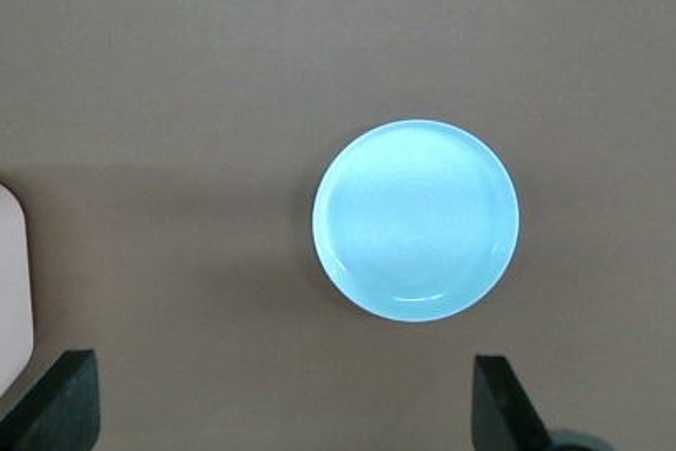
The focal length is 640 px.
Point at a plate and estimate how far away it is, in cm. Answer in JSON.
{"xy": [417, 200], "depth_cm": 58.5}
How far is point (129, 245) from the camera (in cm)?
59.4
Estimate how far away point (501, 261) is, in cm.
58.1
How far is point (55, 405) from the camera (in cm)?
12.6
